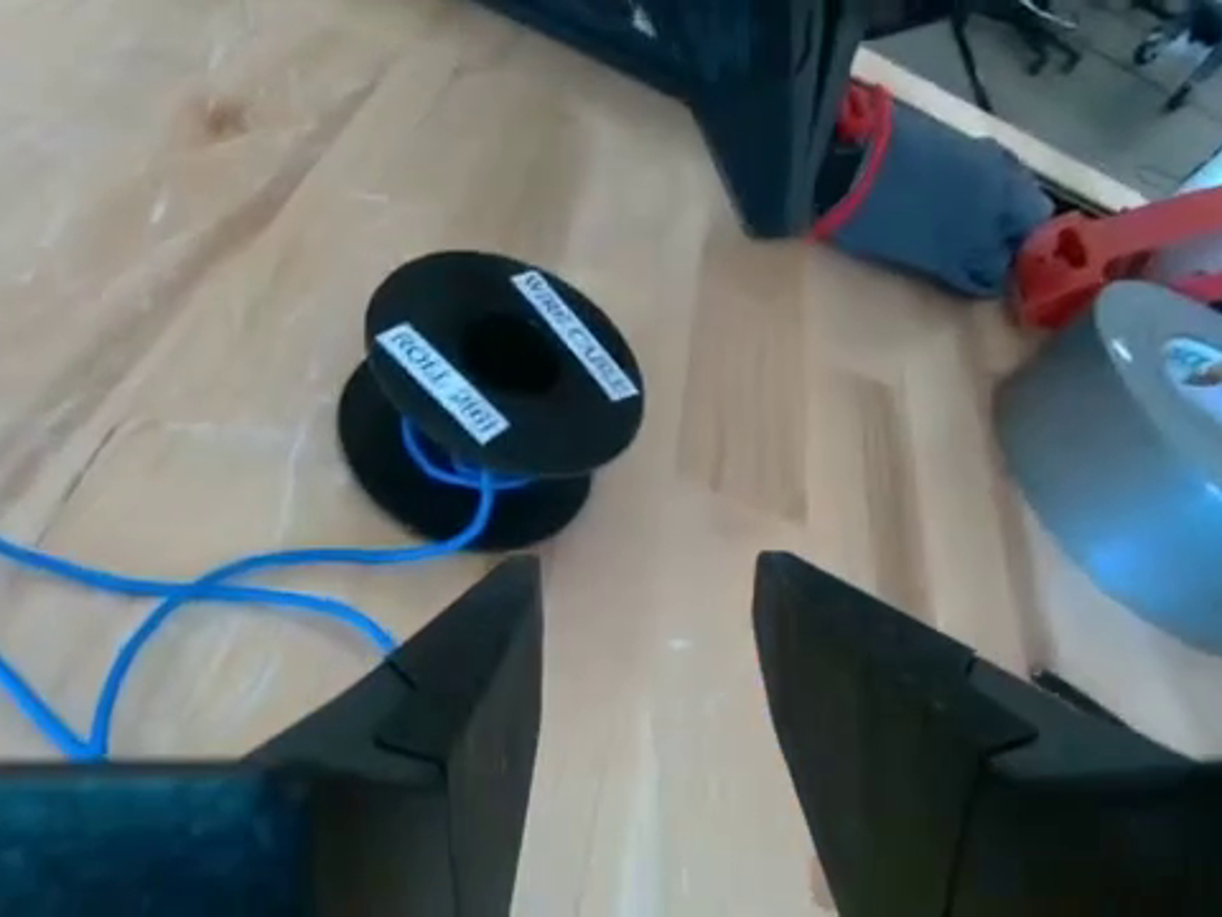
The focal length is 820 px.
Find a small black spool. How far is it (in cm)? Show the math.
Position in the image: (566, 403)
Edges: (453, 532), (534, 267)
Size in the image = sqrt((534 - 453)^2 + (532 - 267)^2) = 277 px
Physical size ≈ 7.0 cm
Depth = focal length * physical size / size in the image = 820 * 7.0 / 277 = 20.7 cm
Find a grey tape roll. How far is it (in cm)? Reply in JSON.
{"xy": [1195, 467], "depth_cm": 25.1}
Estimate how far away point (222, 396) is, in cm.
19.2
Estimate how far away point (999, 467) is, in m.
0.296
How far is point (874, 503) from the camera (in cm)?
25.9
